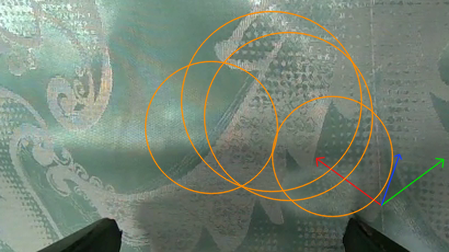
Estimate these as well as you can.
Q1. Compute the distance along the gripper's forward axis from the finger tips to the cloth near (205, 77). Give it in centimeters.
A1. Roughly 3.0cm ahead of the tips.

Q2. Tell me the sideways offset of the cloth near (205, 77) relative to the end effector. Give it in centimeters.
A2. It's 0.8cm to the left.

